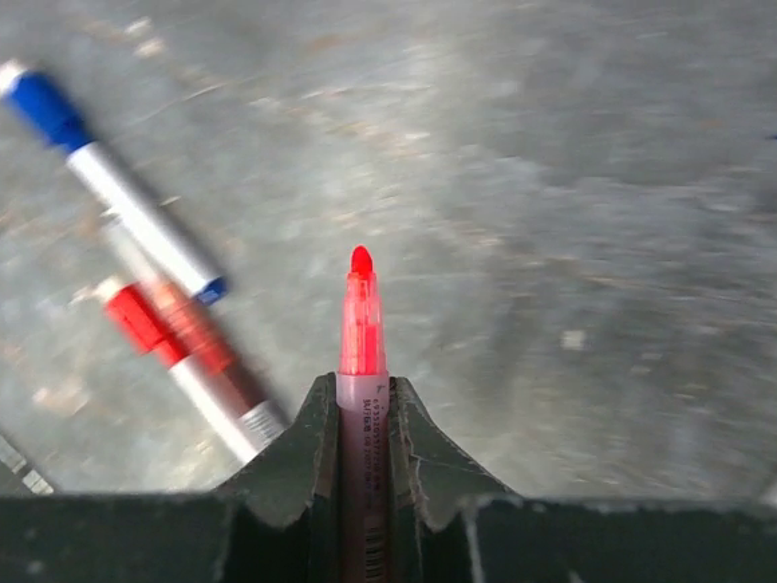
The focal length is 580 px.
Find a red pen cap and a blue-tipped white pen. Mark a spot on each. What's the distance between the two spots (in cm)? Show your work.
Red pen cap: pixel (362, 320), depth ~ 13.7 cm
Blue-tipped white pen: pixel (23, 87), depth ~ 19.9 cm
Gap in the image plane ~ 14.4 cm
Depth gap = 19.9 - 13.7 = 6.2 cm
Distance = sqrt(gap in the image plane**2 + depth gap**2) = sqrt(14.4**2 + 6.2**2) = 15.7 cm
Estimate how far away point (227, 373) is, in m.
0.208
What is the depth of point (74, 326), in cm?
24.1
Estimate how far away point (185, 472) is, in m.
0.240
